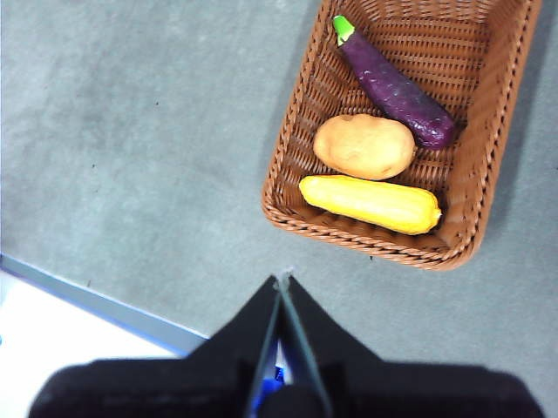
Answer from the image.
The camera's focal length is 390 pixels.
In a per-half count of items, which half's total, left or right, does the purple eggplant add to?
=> right
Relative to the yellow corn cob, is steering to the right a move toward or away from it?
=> toward
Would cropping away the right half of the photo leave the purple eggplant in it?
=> no
